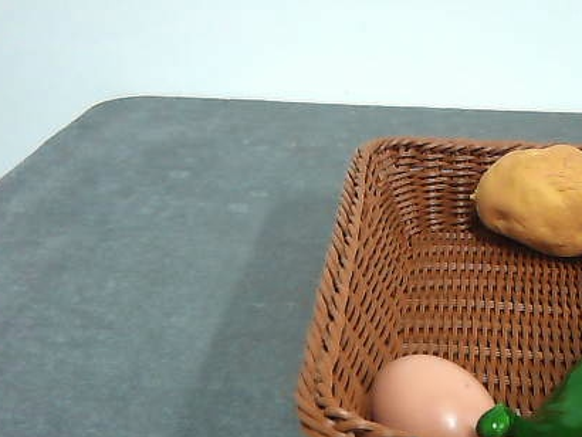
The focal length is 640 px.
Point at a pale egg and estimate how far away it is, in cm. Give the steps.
Pixel: (427, 397)
Opposite edges: (376, 377), (479, 417)
Size in pixels = √((479 - 376)² + (417 - 377)²) = 110 px
True size ≈ 4.4 cm
Distance from the camera = focal length × true size / size in pixels = 640 × 4.4 / 110 = 25.6 cm
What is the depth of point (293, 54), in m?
0.68
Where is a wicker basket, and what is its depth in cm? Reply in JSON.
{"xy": [449, 273], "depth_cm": 38.9}
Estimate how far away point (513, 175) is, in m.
0.38
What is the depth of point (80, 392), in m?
0.30
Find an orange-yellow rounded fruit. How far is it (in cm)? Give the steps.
Pixel: (559, 199)
Opposite edges: (538, 249), (573, 148)
Size in pixels = √((573 - 538)² + (249 - 148)²) = 107 px
True size ≈ 6.2 cm
Distance from the camera = focal length × true size / size in pixels = 640 × 6.2 / 107 = 37.1 cm
